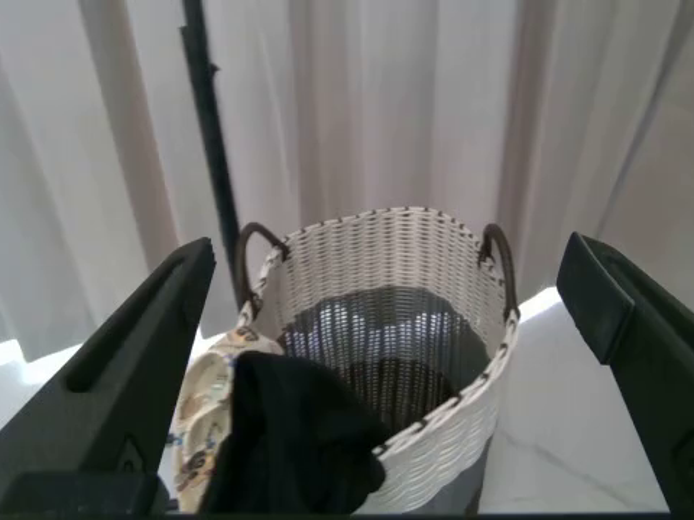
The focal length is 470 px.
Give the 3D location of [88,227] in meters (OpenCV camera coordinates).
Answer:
(-0.573, -0.073, 1.035)

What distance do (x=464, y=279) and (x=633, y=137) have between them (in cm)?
76.5

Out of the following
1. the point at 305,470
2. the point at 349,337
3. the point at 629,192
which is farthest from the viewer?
the point at 629,192

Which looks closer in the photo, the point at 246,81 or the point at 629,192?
the point at 246,81

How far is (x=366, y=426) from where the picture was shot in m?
0.399

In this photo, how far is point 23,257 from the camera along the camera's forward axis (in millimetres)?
1048

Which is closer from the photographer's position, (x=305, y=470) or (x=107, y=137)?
(x=305, y=470)

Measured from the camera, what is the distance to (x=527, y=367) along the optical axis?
3.643ft

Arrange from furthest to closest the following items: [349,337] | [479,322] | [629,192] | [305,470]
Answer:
[629,192] → [349,337] → [479,322] → [305,470]

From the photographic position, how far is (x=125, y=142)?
947 mm

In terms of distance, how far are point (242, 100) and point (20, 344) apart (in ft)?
2.571

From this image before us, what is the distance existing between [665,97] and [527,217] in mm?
412

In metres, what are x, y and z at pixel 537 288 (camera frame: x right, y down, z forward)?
(0.541, 0.079, 1.323)

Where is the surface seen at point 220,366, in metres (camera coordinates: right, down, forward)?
(-0.114, 0.095, 0.420)

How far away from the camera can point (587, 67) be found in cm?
100.6

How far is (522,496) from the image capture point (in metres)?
0.846

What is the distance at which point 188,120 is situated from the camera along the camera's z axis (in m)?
0.930

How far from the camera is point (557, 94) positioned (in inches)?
40.39

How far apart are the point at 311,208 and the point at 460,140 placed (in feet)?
1.198

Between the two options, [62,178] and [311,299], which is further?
[62,178]

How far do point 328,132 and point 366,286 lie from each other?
1.179ft

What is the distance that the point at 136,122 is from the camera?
932 millimetres

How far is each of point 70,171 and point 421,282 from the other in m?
0.752
